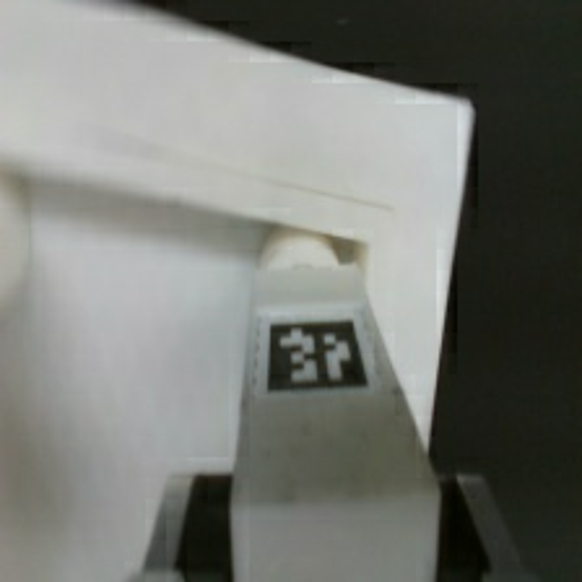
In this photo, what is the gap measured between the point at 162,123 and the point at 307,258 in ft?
0.169

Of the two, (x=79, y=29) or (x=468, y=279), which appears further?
(x=468, y=279)

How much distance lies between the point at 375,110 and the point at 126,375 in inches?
4.45

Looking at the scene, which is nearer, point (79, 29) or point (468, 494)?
point (468, 494)

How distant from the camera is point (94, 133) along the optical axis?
12.4cm

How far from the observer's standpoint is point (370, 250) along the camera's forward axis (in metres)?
0.134

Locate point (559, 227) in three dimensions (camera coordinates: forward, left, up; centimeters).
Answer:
(16.5, -10.6, 1.3)

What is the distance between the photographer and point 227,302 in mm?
163

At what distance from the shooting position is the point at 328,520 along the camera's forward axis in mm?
62

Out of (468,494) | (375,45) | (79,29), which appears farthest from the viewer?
(375,45)

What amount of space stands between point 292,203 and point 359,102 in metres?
0.027

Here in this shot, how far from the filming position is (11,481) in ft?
0.561

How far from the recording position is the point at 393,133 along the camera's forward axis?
128 millimetres

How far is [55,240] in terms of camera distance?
0.511ft

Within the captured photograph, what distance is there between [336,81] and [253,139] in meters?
0.027

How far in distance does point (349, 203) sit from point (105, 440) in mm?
115

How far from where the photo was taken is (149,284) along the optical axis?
160 mm

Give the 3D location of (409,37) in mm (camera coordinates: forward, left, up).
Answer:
(150, -42, 51)

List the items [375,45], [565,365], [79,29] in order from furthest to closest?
[565,365] > [375,45] > [79,29]

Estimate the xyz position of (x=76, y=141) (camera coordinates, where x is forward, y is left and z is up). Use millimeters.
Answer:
(124, 66, 25)

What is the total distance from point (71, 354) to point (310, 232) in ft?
0.331

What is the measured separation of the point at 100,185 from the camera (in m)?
0.153
